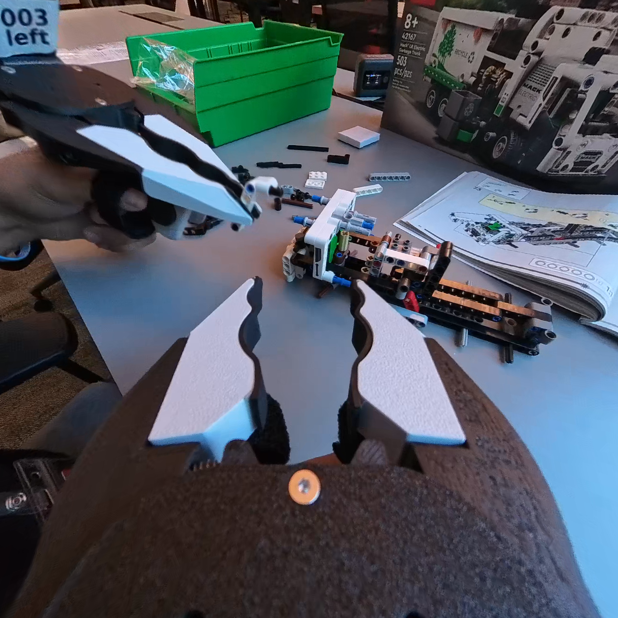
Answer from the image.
**Question:** I'm trying to tell which is farther from the camera, the point at (152, 219) or the point at (122, 434).
**Answer:** the point at (152, 219)

**Question:** Say the depth of the point at (186, 145). A rough figure will do.
**Answer:** 18 centimeters

**Question:** Tell me the distance from the viewpoint to the point at (546, 532). A rough figure will do.
**Answer:** 5 centimeters

**Question:** Please determine how far apart the point at (186, 386) and the point at (546, 532) are. A rough figure will do.
**Answer:** 8 centimeters

